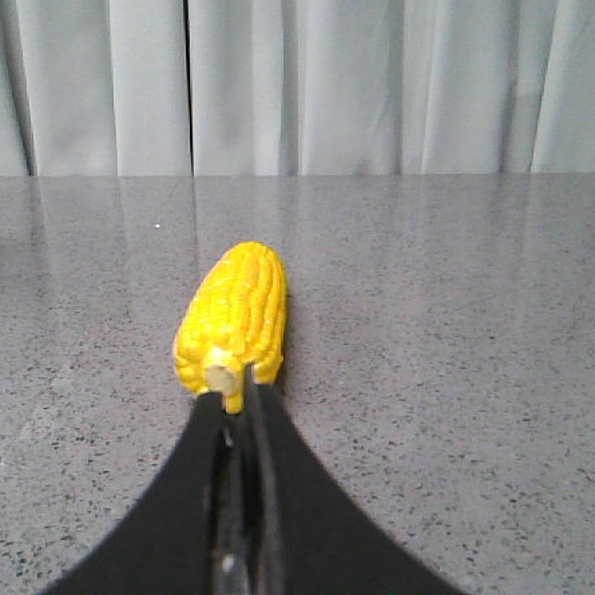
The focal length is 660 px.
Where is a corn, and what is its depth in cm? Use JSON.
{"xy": [231, 328], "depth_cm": 29.3}
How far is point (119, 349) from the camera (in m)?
0.37
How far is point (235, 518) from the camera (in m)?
0.10
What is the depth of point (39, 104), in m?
0.76
